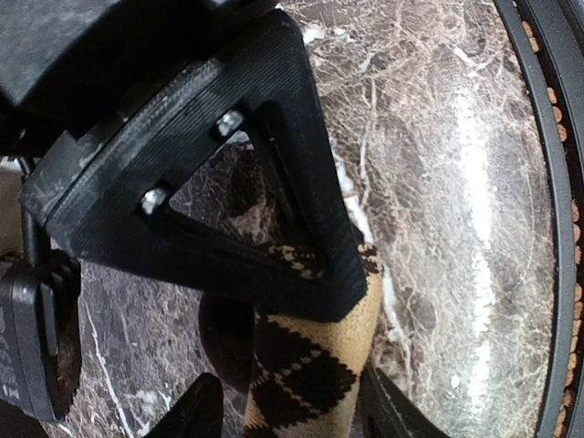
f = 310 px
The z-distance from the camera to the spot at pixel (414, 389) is 103 millimeters.
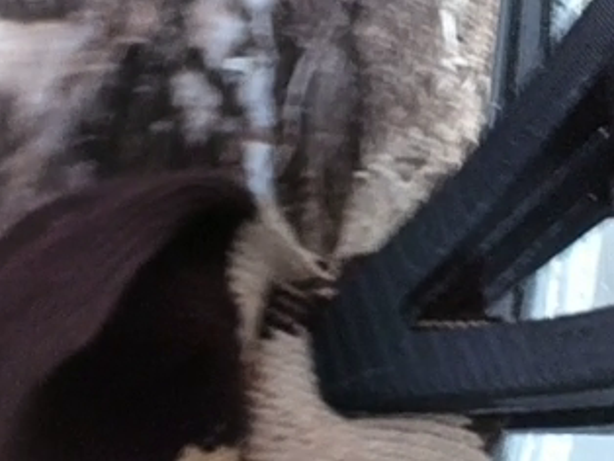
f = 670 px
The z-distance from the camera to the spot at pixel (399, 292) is 92 millimeters.
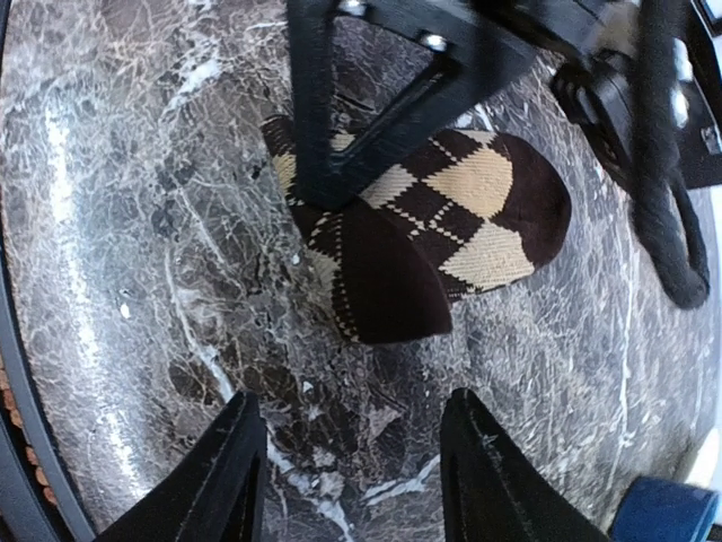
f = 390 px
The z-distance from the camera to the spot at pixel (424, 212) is 153 millimeters.
